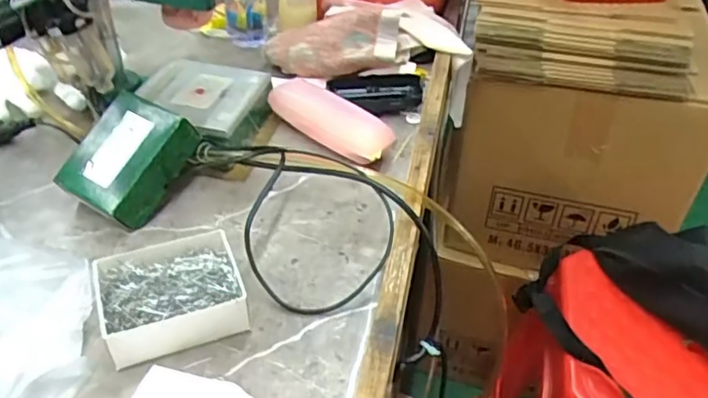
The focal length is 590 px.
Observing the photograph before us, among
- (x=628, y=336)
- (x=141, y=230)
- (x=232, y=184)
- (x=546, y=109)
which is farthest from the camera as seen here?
(x=546, y=109)

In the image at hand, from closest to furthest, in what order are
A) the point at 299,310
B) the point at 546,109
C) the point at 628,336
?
the point at 299,310
the point at 628,336
the point at 546,109

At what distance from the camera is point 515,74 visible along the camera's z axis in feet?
2.38

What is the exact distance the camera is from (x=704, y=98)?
70.5 centimetres

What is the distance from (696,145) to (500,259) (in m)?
0.32

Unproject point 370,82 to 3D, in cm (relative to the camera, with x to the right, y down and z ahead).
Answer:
(1.9, -13.5, 69.0)

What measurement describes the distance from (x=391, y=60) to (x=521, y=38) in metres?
0.16

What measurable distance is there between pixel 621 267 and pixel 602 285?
38mm

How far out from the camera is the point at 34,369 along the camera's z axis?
401 millimetres

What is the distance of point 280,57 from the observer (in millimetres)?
733

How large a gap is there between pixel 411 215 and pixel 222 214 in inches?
7.08

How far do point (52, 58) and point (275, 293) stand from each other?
0.32 metres

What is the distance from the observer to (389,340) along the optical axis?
420mm

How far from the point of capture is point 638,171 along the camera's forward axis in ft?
2.56

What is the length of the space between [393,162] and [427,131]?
4.7 cm

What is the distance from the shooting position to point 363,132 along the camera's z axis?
23.59 inches

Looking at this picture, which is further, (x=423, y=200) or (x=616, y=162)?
(x=616, y=162)

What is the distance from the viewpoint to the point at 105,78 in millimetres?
562

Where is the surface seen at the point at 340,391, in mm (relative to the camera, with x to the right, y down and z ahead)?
(-10, 135, 416)

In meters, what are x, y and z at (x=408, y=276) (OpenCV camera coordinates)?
(0.042, 0.061, 0.465)

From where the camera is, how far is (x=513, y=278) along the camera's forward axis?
3.074 feet

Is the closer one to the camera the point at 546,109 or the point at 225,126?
the point at 225,126
